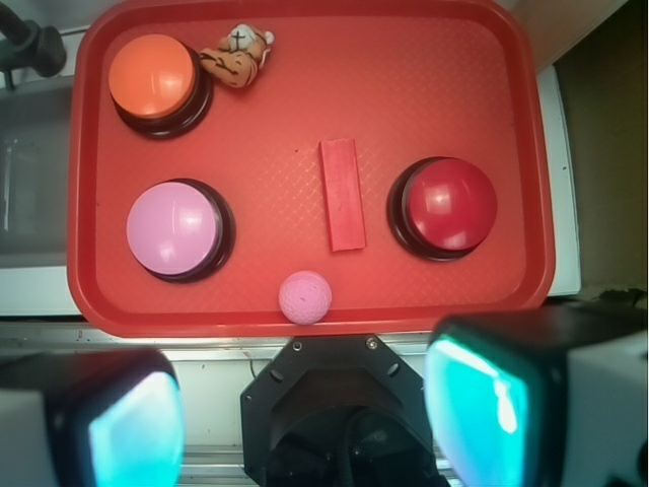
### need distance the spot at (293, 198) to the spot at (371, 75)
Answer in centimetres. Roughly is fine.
13 cm

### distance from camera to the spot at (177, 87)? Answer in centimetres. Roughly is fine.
25 cm

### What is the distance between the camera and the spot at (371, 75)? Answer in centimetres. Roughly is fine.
29 cm

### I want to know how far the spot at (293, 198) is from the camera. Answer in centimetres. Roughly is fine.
28 cm

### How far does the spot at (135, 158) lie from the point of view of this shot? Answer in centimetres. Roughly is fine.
28 cm

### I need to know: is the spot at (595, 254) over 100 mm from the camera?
yes

